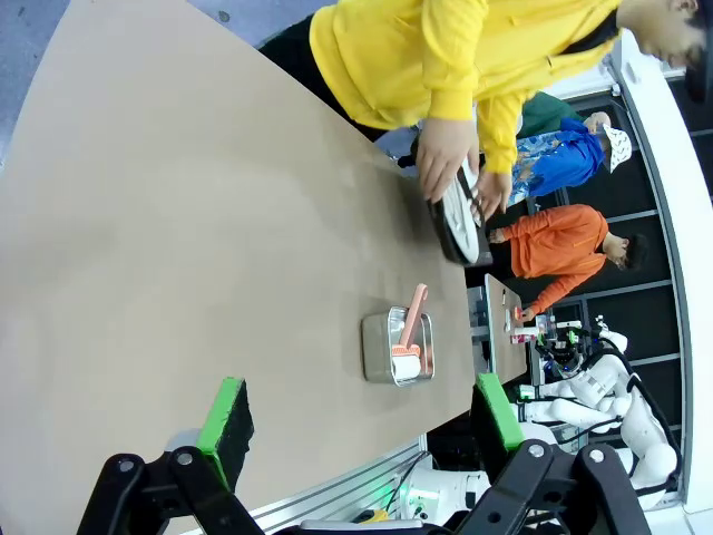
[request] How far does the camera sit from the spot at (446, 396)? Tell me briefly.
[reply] Relative to the camera, the spot at (446, 396) sits at a depth of 92.9 centimetres.
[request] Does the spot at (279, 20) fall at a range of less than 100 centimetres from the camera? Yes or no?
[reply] no
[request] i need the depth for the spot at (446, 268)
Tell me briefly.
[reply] Relative to the camera, the spot at (446, 268) sits at a depth of 107.8 centimetres.
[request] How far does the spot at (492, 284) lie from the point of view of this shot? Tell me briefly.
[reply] From the viewpoint of this photo, the spot at (492, 284) is 216.0 centimetres away.
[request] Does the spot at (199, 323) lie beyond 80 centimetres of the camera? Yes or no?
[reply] no
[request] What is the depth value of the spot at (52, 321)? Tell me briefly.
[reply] Looking through the camera, the spot at (52, 321) is about 24.7 centimetres away.
